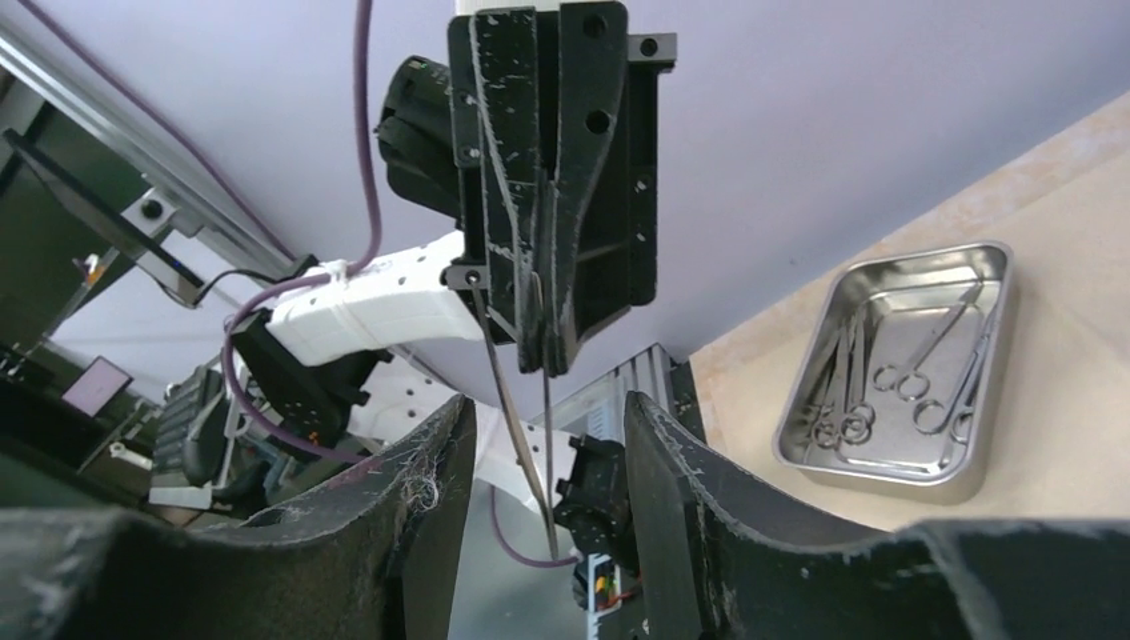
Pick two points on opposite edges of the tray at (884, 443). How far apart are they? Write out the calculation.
Real span ~ 16.5 cm
Edges: (810, 344), (999, 379)
Span in pixels = sqrt((999 - 810)**2 + (379 - 344)**2) = 192 px
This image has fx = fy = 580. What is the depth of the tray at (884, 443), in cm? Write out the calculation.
Distance from the camera = focal length * real span / span in pixels = 580 * 16.5 / 192 = 49.8 cm
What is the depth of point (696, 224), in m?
0.722
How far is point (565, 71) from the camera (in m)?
0.177
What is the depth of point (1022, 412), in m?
0.430
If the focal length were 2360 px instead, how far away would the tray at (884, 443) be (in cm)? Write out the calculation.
Distance from the camera = focal length * real span / span in pixels = 2360 * 16.5 / 192 = 202.8 cm
